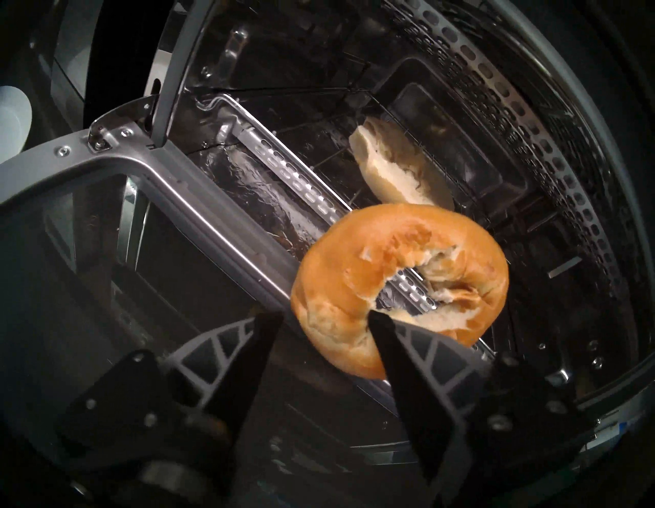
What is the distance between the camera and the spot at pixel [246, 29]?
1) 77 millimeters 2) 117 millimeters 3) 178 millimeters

2)

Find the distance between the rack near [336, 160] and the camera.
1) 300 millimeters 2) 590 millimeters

1)

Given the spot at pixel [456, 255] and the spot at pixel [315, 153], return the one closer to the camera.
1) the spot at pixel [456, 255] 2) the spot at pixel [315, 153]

1)

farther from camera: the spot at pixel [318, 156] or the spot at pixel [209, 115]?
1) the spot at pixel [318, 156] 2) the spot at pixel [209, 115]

1)

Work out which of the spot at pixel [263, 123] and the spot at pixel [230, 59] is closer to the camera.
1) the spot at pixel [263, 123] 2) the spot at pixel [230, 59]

2)

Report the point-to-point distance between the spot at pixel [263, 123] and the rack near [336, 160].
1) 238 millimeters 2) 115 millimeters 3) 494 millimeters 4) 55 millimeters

2)

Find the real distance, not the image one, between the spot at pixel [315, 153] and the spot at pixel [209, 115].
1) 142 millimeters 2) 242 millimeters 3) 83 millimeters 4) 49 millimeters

1)

